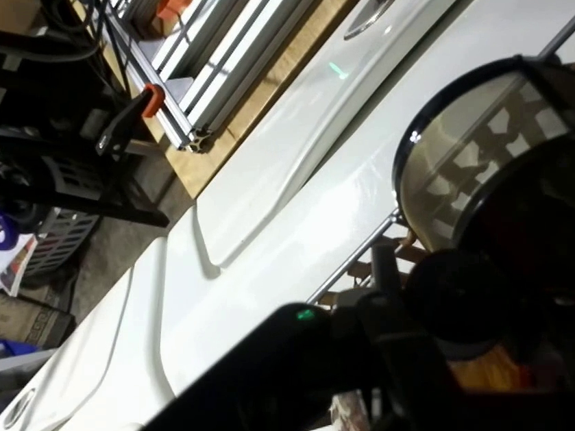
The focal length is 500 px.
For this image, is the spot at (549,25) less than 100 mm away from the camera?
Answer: no
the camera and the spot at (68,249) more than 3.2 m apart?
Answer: no
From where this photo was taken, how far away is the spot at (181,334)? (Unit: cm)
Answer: 45.8
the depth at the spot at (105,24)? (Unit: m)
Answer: 0.764
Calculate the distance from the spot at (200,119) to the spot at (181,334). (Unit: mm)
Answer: 284
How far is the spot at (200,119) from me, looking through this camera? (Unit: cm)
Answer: 63.4
